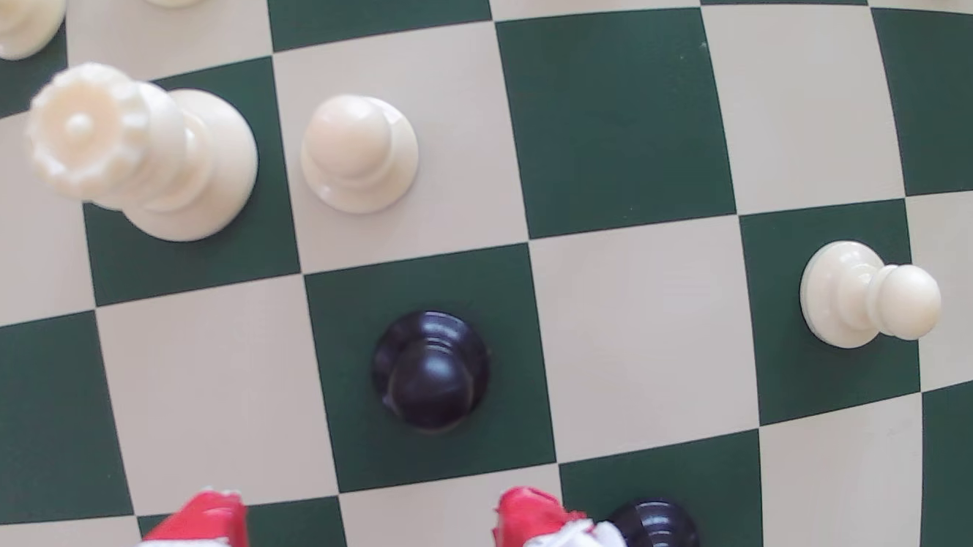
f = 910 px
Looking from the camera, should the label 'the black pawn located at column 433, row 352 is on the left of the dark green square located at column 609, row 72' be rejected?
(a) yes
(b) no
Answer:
(b) no
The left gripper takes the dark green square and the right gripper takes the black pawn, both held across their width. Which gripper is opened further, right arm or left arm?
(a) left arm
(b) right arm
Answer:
(a) left arm
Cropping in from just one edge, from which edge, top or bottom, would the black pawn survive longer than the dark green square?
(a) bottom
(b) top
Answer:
(b) top
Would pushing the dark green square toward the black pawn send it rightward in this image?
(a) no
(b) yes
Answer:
(a) no
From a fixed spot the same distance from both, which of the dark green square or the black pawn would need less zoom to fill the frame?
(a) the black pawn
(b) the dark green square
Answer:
(b) the dark green square
